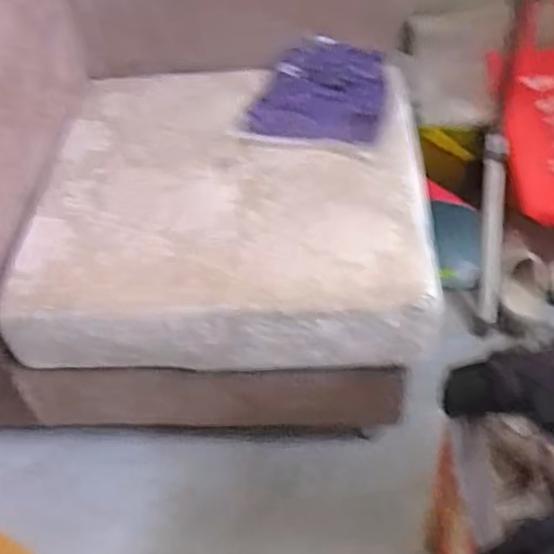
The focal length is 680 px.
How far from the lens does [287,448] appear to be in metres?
1.275

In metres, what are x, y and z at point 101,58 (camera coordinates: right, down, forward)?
(-0.368, -0.458, 1.427)

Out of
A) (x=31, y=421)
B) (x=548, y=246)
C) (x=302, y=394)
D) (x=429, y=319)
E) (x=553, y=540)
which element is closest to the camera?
(x=553, y=540)

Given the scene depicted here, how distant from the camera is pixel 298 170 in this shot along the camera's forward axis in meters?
1.178

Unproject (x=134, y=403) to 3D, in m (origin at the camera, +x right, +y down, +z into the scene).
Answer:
(-0.246, 0.218, 1.157)

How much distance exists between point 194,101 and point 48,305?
1.665 ft

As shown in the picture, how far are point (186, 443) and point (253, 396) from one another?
0.256 metres

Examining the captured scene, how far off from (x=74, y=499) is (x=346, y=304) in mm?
717

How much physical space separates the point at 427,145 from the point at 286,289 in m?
0.700

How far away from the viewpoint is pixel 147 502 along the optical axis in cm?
129.6

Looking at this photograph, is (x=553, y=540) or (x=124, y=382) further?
(x=124, y=382)

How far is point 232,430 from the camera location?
1.282m

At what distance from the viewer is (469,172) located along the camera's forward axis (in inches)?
59.49

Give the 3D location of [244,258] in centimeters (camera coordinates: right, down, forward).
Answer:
(-5.0, -2.8, 103.4)

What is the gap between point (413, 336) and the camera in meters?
0.982

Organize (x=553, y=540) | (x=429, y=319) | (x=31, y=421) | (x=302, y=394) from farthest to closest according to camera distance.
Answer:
(x=31, y=421) > (x=302, y=394) > (x=429, y=319) > (x=553, y=540)

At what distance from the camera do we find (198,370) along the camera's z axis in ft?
3.543

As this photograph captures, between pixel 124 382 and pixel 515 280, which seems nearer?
pixel 124 382

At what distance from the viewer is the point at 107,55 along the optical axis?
55.95 inches

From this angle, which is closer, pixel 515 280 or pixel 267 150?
pixel 267 150

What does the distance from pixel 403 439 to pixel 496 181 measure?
0.575 metres

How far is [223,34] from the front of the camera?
1373 mm

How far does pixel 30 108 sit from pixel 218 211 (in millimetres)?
415
